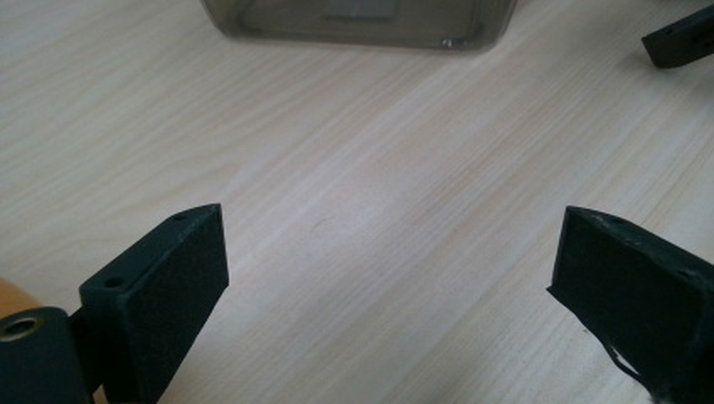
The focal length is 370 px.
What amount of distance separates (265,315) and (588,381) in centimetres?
12.6

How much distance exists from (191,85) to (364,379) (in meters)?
0.20

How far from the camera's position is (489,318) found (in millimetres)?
146

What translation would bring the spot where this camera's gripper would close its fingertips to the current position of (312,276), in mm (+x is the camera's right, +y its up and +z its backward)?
(-29, -25, -47)

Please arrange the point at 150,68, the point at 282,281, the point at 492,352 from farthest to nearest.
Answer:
the point at 150,68
the point at 282,281
the point at 492,352

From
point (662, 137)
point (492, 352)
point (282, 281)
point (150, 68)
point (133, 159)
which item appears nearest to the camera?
point (492, 352)

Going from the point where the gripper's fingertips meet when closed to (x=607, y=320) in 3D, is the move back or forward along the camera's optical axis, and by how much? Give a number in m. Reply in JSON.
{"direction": "back", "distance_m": 0.039}

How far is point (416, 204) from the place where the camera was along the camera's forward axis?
175 mm

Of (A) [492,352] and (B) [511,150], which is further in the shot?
(B) [511,150]

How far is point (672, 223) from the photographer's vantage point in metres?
0.16

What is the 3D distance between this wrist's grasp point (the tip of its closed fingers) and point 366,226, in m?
0.06

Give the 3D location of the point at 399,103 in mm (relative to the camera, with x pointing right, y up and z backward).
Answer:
(25, 57, -209)

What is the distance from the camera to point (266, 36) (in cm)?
25.2

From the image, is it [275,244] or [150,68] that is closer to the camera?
[275,244]

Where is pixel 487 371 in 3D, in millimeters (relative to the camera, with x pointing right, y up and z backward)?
(49, -63, -136)

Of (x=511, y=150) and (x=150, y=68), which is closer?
(x=511, y=150)

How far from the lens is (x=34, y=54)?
26.8cm

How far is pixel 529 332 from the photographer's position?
0.14 m

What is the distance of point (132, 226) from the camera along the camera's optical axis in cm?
18.2

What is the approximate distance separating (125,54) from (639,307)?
31.5 cm

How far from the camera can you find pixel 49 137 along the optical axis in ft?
0.72

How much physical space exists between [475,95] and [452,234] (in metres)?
0.09

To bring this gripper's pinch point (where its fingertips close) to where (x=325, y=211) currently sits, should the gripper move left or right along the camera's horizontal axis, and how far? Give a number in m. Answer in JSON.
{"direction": "left", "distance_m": 0.025}

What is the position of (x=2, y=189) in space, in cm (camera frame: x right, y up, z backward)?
(-19.7, 0.7, -20.2)

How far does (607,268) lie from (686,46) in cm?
18.9

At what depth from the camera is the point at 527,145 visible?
0.613ft

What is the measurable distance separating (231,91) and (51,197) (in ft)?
0.37
